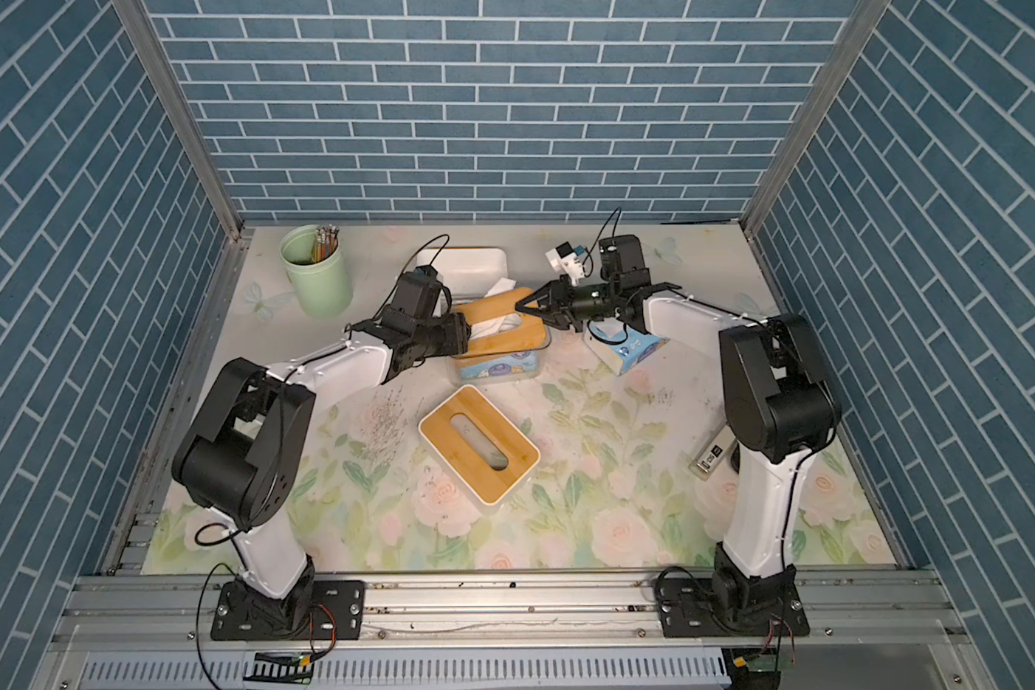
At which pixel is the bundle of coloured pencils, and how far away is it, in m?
(325, 237), 0.958 m
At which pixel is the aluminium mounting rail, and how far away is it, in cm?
(99, 615), 76.0 cm
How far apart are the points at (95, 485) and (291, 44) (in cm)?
76.7
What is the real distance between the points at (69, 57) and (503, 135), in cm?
70.3
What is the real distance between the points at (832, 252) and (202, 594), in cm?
116.5
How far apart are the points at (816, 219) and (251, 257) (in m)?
1.151
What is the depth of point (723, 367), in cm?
58.3
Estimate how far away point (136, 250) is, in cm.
91.3
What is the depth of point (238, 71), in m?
0.987
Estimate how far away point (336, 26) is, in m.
0.921
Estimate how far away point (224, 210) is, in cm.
121.5
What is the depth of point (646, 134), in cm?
108.6
